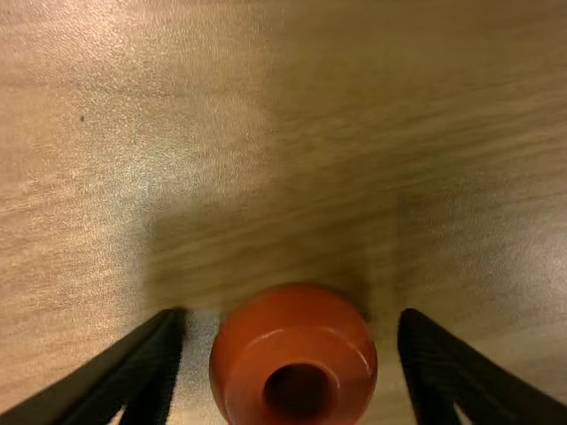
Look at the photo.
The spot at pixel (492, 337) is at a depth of 0.109 m.
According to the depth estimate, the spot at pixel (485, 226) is 0.098 m from the camera.
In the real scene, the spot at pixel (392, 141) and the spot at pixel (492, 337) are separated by 0.072 m, point to point.
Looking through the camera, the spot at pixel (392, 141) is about 0.089 m away.
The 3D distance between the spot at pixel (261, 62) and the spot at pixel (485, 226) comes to 0.075 m.
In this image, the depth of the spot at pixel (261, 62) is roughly 0.081 m.
